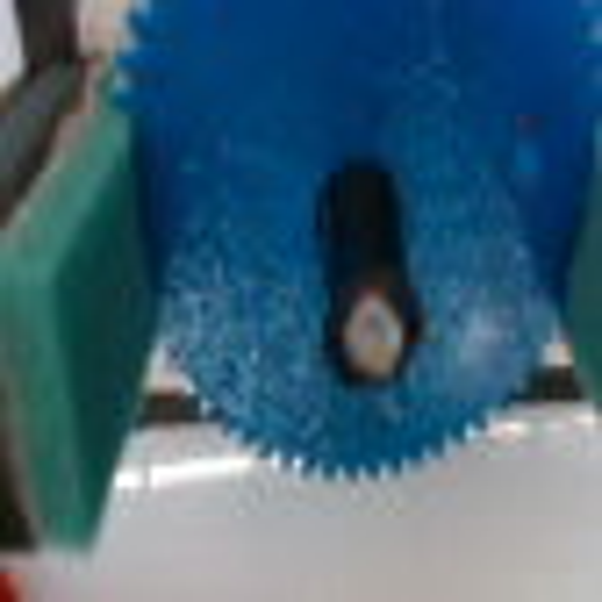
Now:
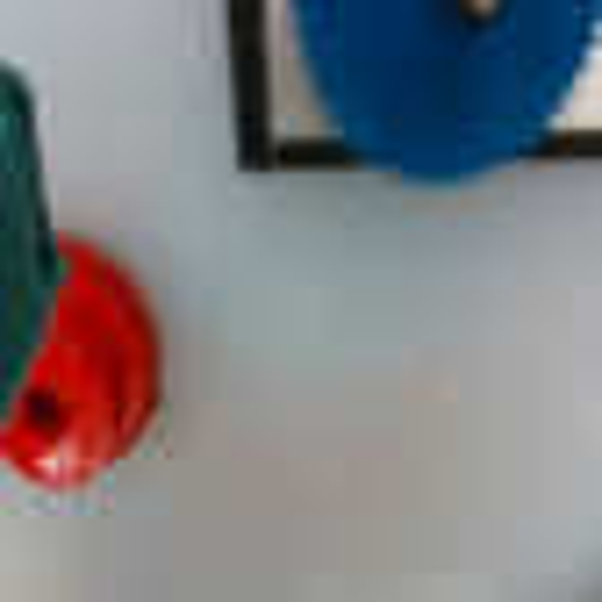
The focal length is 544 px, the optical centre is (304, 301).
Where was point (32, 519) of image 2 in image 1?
out of view
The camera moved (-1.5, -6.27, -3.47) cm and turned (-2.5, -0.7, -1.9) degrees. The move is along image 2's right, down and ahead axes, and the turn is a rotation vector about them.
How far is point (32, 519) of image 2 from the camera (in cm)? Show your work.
In image 1: out of view, so can't triangulate
Depth ≈ 37.3 cm
